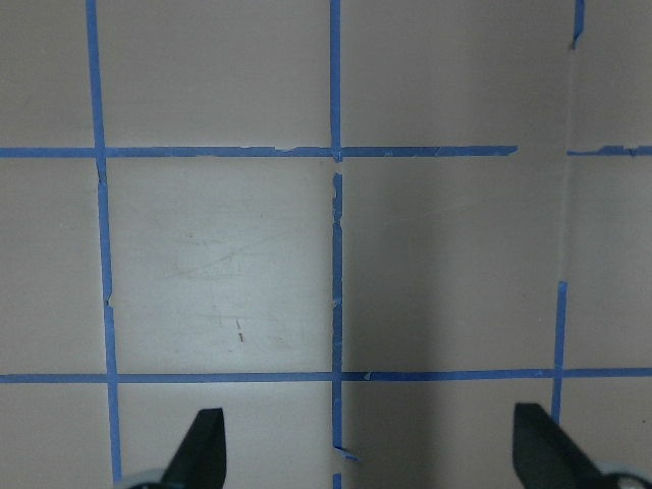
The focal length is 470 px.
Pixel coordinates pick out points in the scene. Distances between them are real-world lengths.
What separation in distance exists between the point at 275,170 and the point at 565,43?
0.320 metres

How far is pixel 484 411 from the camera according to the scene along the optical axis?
0.520 m

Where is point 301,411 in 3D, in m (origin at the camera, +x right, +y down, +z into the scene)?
(-0.032, 0.183, 0.516)

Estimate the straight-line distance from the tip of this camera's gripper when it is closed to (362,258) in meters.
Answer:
0.340

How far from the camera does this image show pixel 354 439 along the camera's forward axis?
0.521m

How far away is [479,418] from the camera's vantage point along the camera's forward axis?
521mm

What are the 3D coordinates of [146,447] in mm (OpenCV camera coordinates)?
(-203, 225, 518)

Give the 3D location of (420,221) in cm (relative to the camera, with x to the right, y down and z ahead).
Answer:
(9.4, -2.3, 49.3)

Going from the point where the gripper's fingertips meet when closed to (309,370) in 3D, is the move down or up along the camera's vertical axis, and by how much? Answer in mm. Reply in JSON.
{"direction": "down", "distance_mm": 79}

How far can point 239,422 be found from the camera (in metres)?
0.516

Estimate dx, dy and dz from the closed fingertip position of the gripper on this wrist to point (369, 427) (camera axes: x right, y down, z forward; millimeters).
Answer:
(31, 144, 359)

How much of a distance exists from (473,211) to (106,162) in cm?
38.1

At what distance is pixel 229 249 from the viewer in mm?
493

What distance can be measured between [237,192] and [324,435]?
0.281m

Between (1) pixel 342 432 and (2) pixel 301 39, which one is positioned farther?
(1) pixel 342 432

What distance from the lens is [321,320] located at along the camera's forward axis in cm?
50.4

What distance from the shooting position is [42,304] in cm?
49.6

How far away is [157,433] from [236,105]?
0.363 meters

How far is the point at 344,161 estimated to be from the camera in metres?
0.484

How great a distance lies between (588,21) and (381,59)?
0.212 meters

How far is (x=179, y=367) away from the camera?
507 millimetres

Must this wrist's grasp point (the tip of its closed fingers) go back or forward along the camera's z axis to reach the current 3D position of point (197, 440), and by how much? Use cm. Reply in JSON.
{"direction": "back", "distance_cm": 3.5}

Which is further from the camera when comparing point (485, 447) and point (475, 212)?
point (485, 447)

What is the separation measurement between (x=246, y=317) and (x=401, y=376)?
181 millimetres

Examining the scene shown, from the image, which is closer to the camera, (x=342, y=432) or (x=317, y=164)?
(x=317, y=164)
